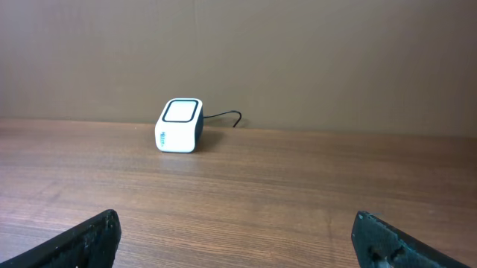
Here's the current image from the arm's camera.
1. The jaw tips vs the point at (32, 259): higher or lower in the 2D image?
higher
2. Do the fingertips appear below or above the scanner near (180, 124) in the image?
below
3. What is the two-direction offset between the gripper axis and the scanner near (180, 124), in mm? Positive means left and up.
[+121, -126]
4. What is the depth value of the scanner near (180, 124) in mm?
513
